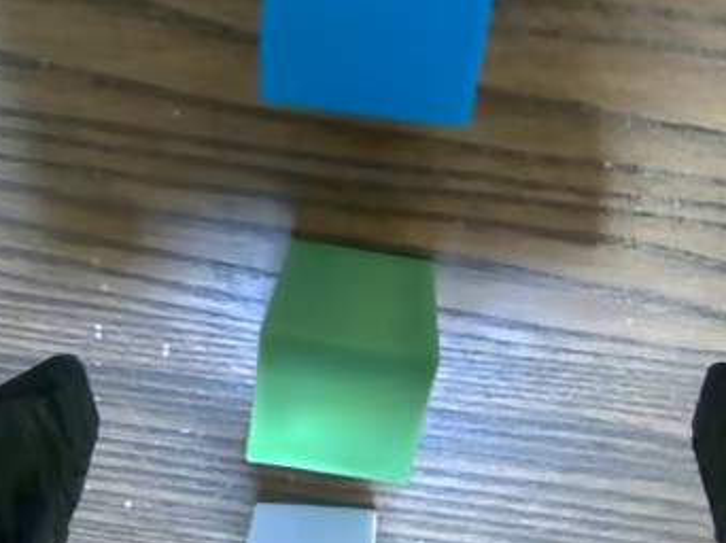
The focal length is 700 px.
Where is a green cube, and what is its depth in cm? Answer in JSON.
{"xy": [347, 363], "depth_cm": 9.9}
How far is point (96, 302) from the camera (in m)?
0.127
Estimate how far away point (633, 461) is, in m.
0.139
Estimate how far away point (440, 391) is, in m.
0.133
